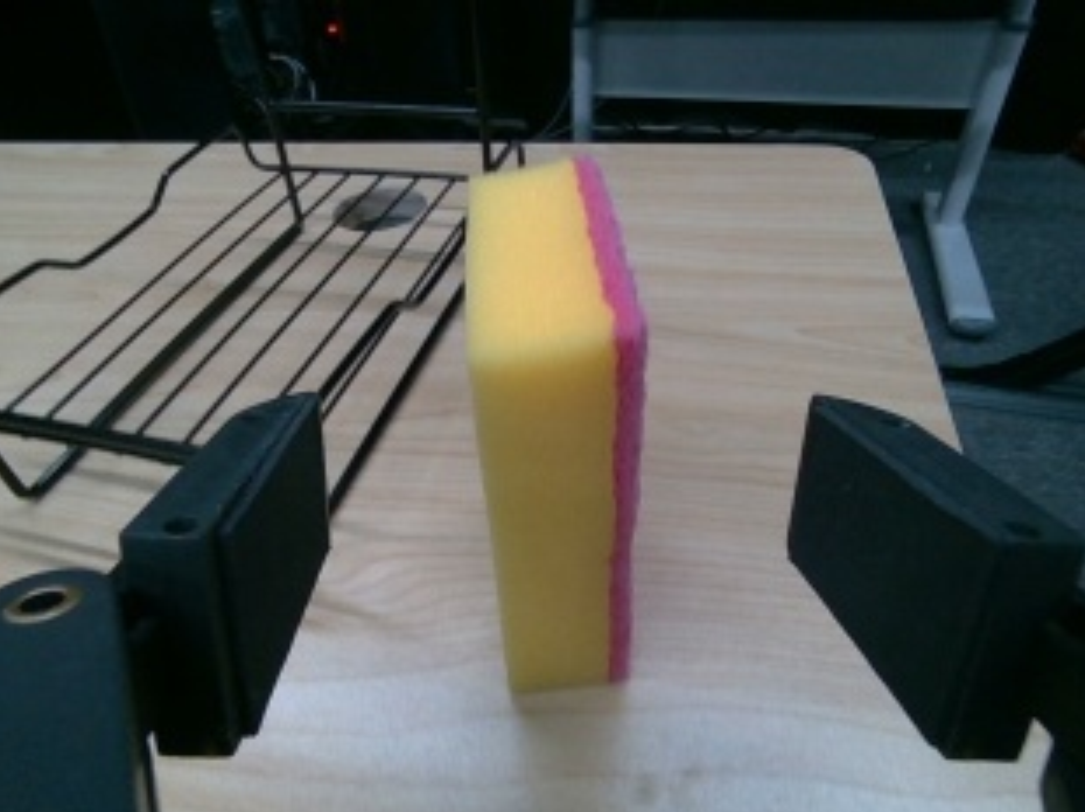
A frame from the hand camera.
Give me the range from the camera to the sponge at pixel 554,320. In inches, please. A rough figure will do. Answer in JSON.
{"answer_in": 5}
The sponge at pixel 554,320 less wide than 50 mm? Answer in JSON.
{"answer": true}
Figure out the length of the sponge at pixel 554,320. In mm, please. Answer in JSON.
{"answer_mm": 121}
